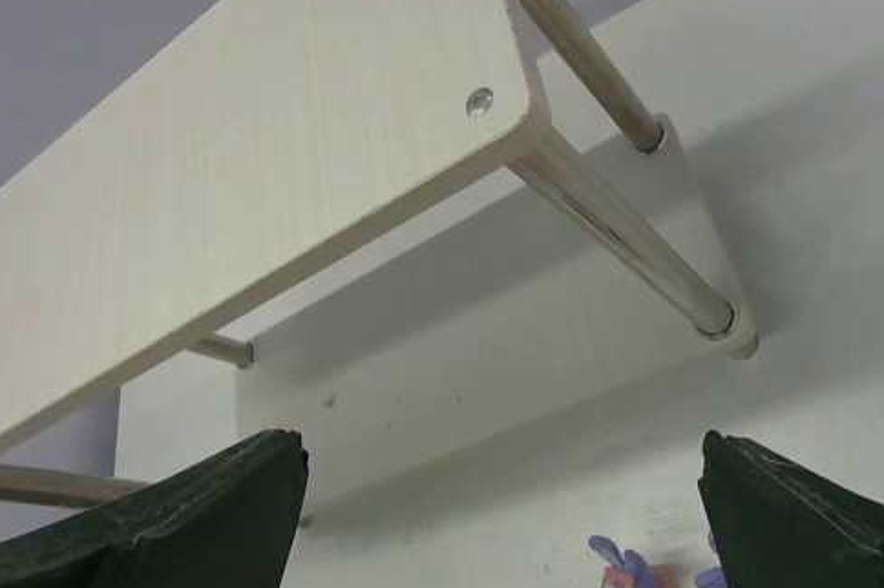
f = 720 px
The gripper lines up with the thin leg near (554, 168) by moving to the right.
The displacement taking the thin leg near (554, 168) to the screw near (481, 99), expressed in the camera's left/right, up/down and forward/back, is 2.8 cm left, 2.2 cm up and 2.0 cm back.
